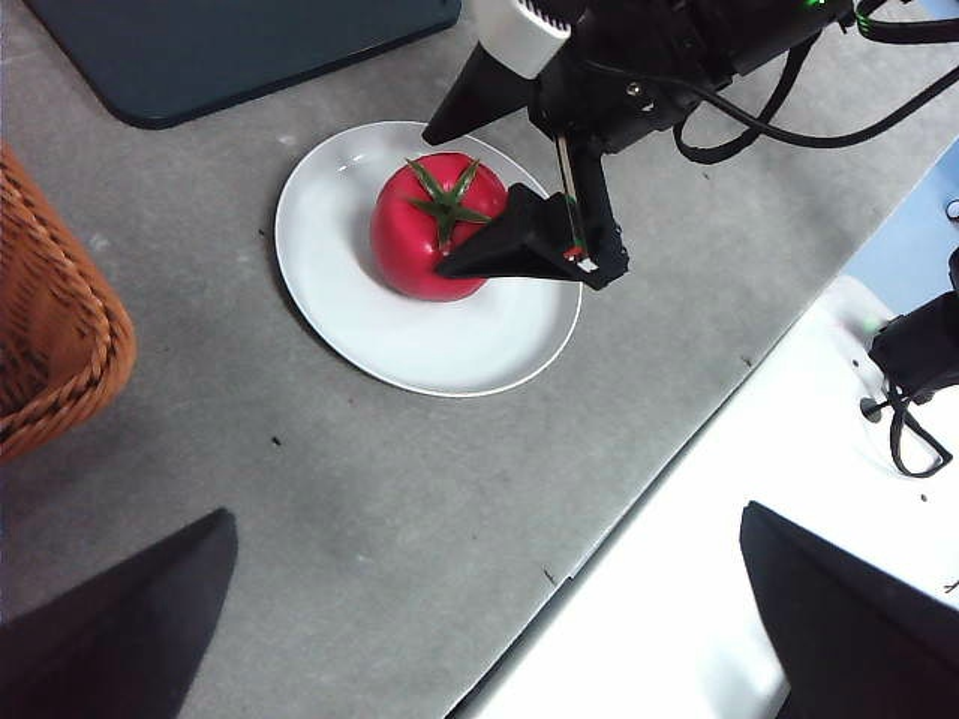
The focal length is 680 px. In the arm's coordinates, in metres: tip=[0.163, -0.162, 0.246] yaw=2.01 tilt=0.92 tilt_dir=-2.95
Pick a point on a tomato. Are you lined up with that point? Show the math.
Tomato: pixel (438, 201)
Going straight down, the gripper lands at: (343, 663)
Gap right in the image ≈ 0.018 m
Gap up in the image ≈ 0.216 m
Image right, in the arm's axes = (cos(yaw), sin(yaw)) = (cos(2.01), sin(2.01)) = (-0.425, 0.905)
Image up, in the arm's axes = (-sin(yaw), cos(yaw)) = (-0.905, -0.425)
Move = gap right × image right + gap up × image up = 0.018 × (-0.425, 0.905) + 0.216 × (-0.905, -0.425) = (-0.203, -0.076) m
New position = tip + move = (0.163, -0.162) + (-0.203, -0.076) = (-0.040, -0.238) m
Length of the move = √((-0.203)² + (-0.076)²) = 0.217 m
Lined up (within 0.02 m)? 0.217 ≥ 0.02, so no
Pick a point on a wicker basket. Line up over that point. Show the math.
Wicker basket: pixel (68, 345)
Going straight down, the gripper lands at: (343, 663)
Gap right in the image ≈ -0.132 m
Gap up in the image ≈ 0.112 m
Image right, in the arm's axes = (cos(yaw), sin(yaw)) = (cos(2.01), sin(2.01)) = (-0.425, 0.905)
Image up, in the arm's axes = (-sin(yaw), cos(yaw)) = (-0.905, -0.425)
Move = gap right × image right + gap up × image up = -0.132 × (-0.425, 0.905) + 0.112 × (-0.905, -0.425) = (-0.045, -0.167) m
New position = tip + move = (0.163, -0.162) + (-0.045, -0.167) = (0.118, -0.329) m
Length of the move = √((-0.045)² + (-0.167)²) = 0.173 m
Lined up before moving (within 0.02 m)? 0.173 ≥ 0.02, so no
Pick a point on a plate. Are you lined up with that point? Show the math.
Plate: pixel (477, 345)
Going straight down, the gripper lands at: (343, 663)
Gap right in the image ≈ 0.059 m
Gap up in the image ≈ 0.173 m
Image right, in the arm's axes = (cos(yaw), sin(yaw)) = (cos(2.01), sin(2.01)) = (-0.425, 0.905)
Image up, in the arm's axes = (-sin(yaw), cos(yaw)) = (-0.905, -0.425)
Move = gap right × image right + gap up × image up = 0.059 × (-0.425, 0.905) + 0.173 × (-0.905, -0.425) = (-0.182, -0.020) m
New position = tip + move = (0.163, -0.162) + (-0.182, -0.020) = (-0.019, -0.182) m
Length of the move = √((-0.182)² + (-0.020)²) = 0.183 m
Lined up (within 0.02 m)? 0.183 ≥ 0.02, so no
